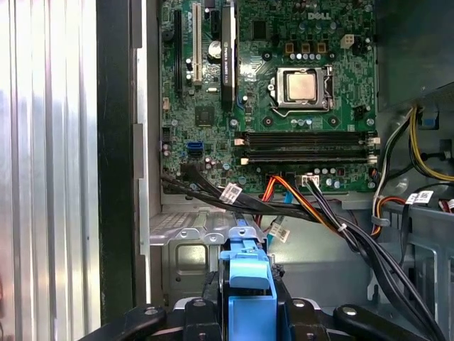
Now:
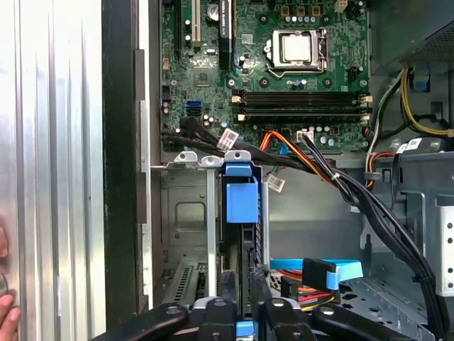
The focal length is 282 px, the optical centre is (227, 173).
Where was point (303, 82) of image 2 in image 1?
[309, 121]
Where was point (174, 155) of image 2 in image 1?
[174, 197]
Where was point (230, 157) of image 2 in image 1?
[235, 233]
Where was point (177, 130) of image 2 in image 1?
[178, 173]
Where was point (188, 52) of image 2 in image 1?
[189, 90]
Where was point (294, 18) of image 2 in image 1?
[298, 56]
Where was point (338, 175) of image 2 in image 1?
[344, 225]
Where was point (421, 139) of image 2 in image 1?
[432, 192]
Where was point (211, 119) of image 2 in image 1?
[212, 162]
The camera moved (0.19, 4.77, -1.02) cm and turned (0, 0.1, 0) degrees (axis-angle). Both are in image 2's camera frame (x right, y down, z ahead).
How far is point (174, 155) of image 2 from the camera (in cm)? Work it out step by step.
Match in image 1: (174, 197)
Lens distortion: small
With the camera's turn undone = (174, 197) rotated by (0, -0.1, 0) degrees = (173, 197)
Disparity in y = 197 - 155 = 42 px
Pixels from centre = 197 - 173 = 24 px
Depth = (focal length * move down - pixels from centre * move ahead) / disparity = (282 * 4.77 - 24 * (-1.02)) / 42 = (1345.14 - (-24.48)) / 42 = 1369.62 / 42 = 32.6 cm
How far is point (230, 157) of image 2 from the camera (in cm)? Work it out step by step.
Match in image 1: (235, 233)
Lens distortion: small
With the camera's turn undone = (235, 233) rotated by (0, -0.1, 0) degrees = (235, 233)
Disparity in y = 233 - 157 = 76 px
Pixels from centre = 233 - 173 = 60 px
Depth = (focal length * move down - pixels from centre * move ahead) / disparity = (282 * 4.77 - 60 * (-1.02)) / 76 = (1345.14 - (-61.2)) / 76 = 1406.34 / 76 = 18.5 cm
